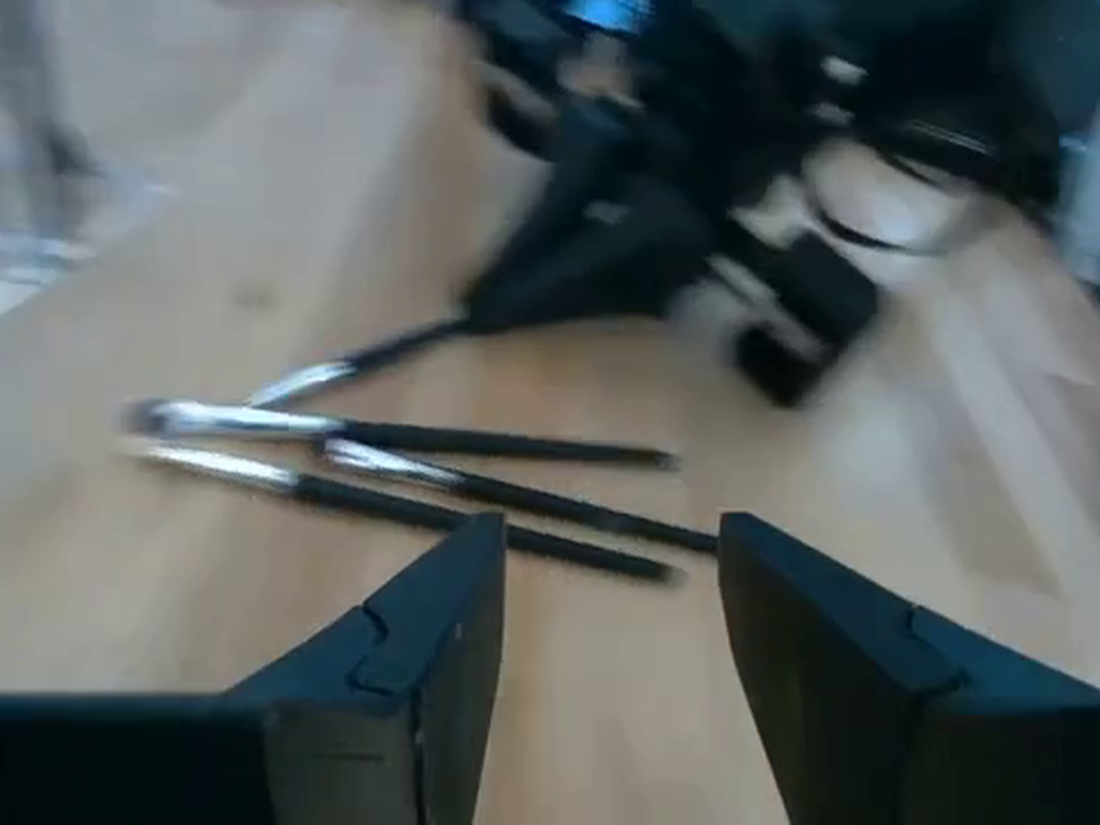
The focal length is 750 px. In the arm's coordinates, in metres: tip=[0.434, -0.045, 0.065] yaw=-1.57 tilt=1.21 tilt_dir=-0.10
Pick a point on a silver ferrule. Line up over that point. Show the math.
Silver ferrule: pixel (349, 454)
Spot straight below the gripper: (514, 764)
Offset right in the picture ≈ -0.049 m
Offset up in the picture ≈ 0.073 m
Picture right, in the arm's axes = (cos(yaw), sin(yaw)) = (cos(-1.57), sin(-1.57)) = (0.001, -1.000)
Picture up, in the arm's axes = (-sin(yaw), cos(yaw)) = (1.000, 0.001)
Move = offset right · picture right + offset up · picture up = -0.049 · (0.001, -1.000) + 0.073 · (1.000, 0.001) = (0.073, 0.049) m
Target = tip + move = (0.434, -0.045) + (0.073, 0.049) = (0.507, 0.004) m
Length of the move = √(0.073² + 0.049²) = 0.088 m
Lined up to begin with (within 0.02 m)? 0.088 ≥ 0.02, so no
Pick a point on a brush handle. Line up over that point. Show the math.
Brush handle: pixel (328, 493)
Spot straight below the gripper: (514, 764)
Offset right in the picture ≈ -0.052 m
Offset up in the picture ≈ 0.058 m
Picture right, in the arm's axes = (cos(yaw), sin(yaw)) = (cos(-1.57), sin(-1.57)) = (0.001, -1.000)
Picture up, in the arm's axes = (-sin(yaw), cos(yaw)) = (1.000, 0.001)
Move = offset right · picture right + offset up · picture up = -0.052 · (0.001, -1.000) + 0.058 · (1.000, 0.001) = (0.058, 0.052) m
Target = tip + move = (0.434, -0.045) + (0.058, 0.052) = (0.492, 0.007) m
Length of the move = √(0.058² + 0.052²) = 0.078 m
Lined up to begin with (within 0.02 m)? 0.078 ≥ 0.02, so no
